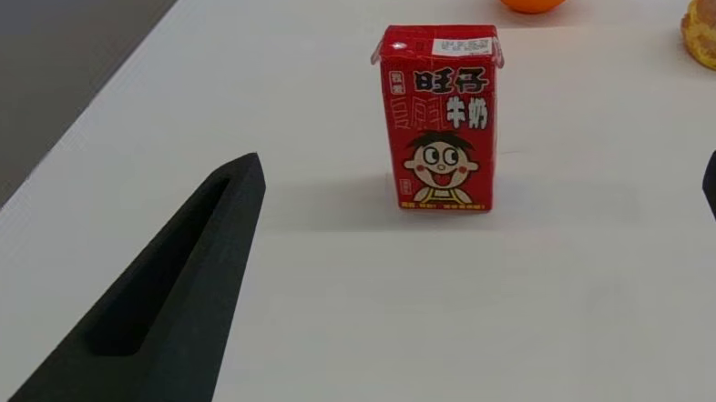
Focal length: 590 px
Q1. Do you think the red milk carton seen at x=440, y=117 or the point at x=556, y=103 is closer to the camera?
A1. The red milk carton seen at x=440, y=117 is closer.

Q2. What depth does the camera see the point at x=487, y=205 at?
A2. The camera is 0.285 m from the point at x=487, y=205.

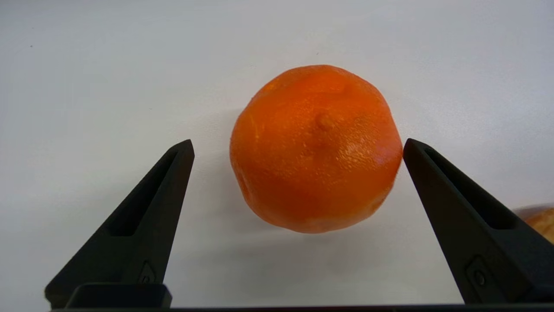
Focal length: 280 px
Q3. Do you think the orange seen at x=315, y=147 or the point at x=245, y=27 is closer to the camera?
A3. The orange seen at x=315, y=147 is closer.

Q4. What depth does the camera see the point at x=29, y=131 at?
A4. The camera is 0.169 m from the point at x=29, y=131.

